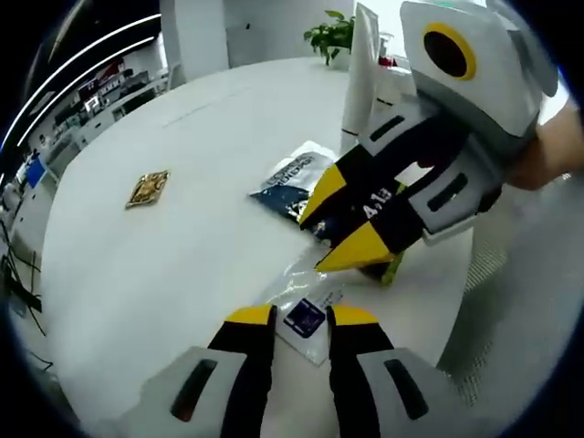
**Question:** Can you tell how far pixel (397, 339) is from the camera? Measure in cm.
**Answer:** 10.6 cm

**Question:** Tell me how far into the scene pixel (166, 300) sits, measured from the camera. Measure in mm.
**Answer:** 122 mm

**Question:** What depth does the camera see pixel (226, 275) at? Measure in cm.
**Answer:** 13.9 cm

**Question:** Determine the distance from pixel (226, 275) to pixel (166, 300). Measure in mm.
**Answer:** 60 mm

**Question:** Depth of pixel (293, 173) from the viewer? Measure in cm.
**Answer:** 20.4 cm

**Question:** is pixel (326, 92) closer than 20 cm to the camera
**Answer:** no

